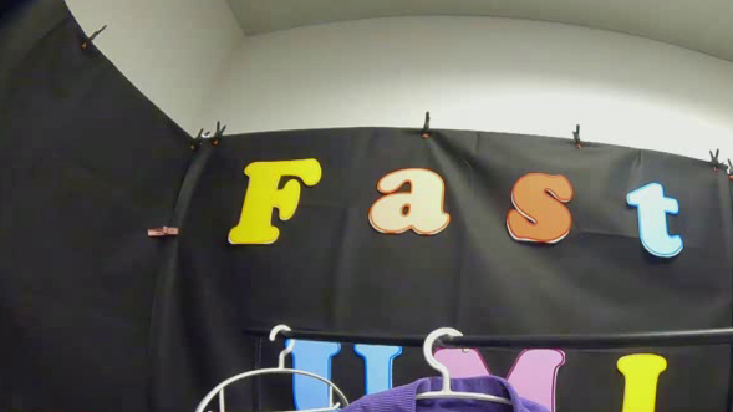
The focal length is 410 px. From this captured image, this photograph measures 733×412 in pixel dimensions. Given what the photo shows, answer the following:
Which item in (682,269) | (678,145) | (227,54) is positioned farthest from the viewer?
(227,54)

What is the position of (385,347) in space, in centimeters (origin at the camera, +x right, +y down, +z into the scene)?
(3.4, 40.6, 96.4)

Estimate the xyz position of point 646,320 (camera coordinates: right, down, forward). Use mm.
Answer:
(753, 339, 841)

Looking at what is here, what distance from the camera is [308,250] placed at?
1.127 meters

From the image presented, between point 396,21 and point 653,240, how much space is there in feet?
5.957

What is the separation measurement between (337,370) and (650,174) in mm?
1169

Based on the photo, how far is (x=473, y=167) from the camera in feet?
3.806

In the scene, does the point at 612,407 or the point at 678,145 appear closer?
the point at 612,407

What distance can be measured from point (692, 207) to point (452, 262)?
2.698 ft

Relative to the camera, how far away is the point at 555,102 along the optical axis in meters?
1.500

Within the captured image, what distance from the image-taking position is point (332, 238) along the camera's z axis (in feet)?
3.704

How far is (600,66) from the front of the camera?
157.2 cm

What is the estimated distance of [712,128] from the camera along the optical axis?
4.200ft

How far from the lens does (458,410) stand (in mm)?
434

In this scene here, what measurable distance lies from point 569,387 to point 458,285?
427 mm

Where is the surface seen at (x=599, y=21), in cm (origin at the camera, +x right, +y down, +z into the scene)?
(110.3, -123.6, 172.0)

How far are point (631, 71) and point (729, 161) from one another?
2.448 ft

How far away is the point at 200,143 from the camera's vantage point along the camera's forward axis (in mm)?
1311

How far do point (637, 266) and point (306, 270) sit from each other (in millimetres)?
946

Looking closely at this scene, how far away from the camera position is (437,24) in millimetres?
1948

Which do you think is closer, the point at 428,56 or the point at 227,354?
the point at 227,354

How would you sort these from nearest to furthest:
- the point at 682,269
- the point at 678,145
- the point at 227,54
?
the point at 682,269 < the point at 678,145 < the point at 227,54

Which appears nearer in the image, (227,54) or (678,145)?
(678,145)
